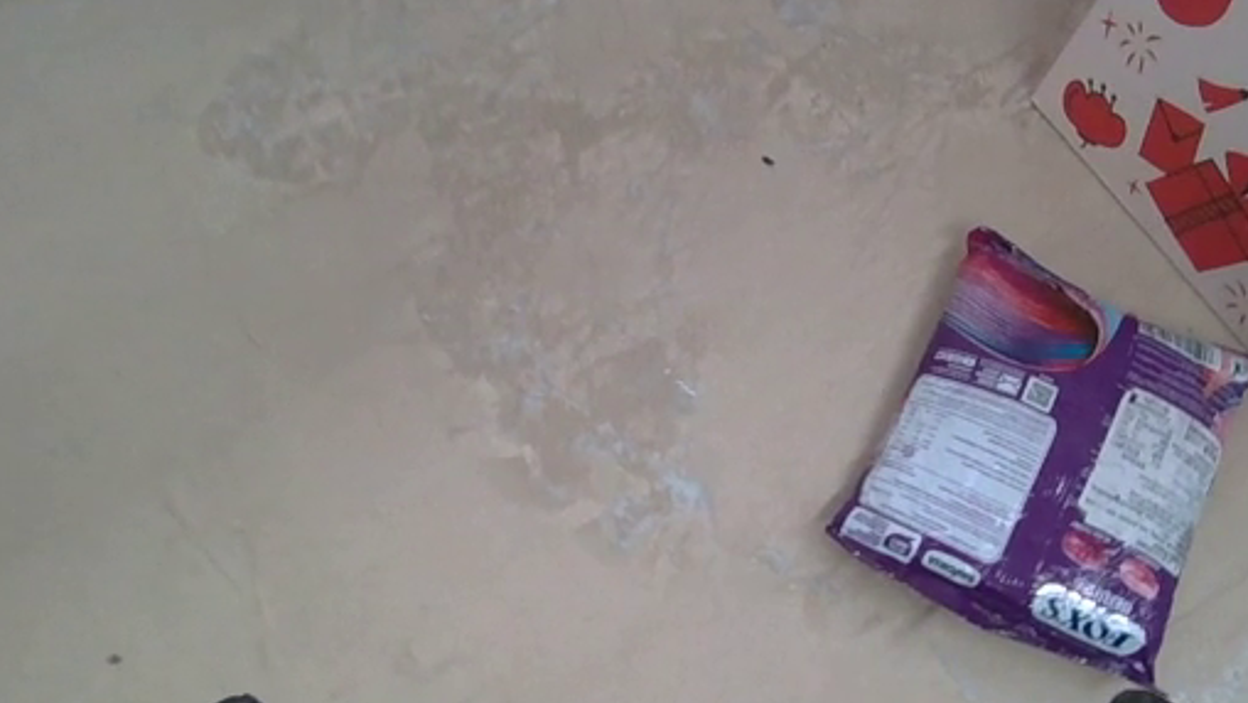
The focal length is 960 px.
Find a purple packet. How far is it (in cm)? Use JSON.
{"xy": [1040, 478], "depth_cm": 36.5}
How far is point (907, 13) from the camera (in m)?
0.474
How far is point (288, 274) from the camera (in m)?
0.408
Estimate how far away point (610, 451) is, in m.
0.390
